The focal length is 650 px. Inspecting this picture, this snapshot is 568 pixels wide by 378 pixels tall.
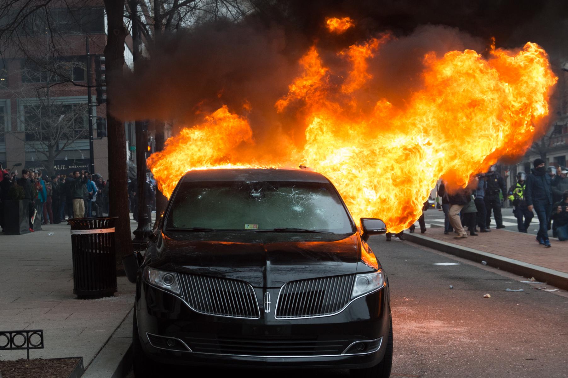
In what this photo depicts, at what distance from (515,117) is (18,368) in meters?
7.88

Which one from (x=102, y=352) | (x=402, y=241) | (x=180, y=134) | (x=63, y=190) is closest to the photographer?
(x=102, y=352)

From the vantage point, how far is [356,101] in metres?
9.54

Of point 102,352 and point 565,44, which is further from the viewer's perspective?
point 565,44

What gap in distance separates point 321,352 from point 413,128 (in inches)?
216

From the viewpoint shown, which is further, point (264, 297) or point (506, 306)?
point (506, 306)

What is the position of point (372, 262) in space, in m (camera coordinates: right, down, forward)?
(0.65, 0.54, 4.77)

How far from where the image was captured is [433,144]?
9.27m

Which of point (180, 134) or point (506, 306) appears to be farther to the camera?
point (180, 134)

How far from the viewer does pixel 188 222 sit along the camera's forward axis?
18.1ft

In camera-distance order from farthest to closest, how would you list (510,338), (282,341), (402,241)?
(402,241) → (510,338) → (282,341)

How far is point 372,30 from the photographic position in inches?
404

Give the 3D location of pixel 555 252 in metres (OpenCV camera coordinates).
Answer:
(5.34, 1.24, 12.77)

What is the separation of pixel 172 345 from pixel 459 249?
10.5 m

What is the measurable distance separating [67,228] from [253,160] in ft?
42.9

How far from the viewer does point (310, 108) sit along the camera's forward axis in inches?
392

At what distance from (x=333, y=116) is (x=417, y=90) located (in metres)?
1.27

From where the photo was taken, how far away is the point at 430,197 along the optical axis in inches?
1496

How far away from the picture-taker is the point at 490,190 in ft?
61.1

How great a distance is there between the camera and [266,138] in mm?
10938

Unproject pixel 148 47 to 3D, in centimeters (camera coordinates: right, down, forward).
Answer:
(-280, -292, 1342)

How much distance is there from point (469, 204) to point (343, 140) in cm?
840

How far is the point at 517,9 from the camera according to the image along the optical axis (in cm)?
1069
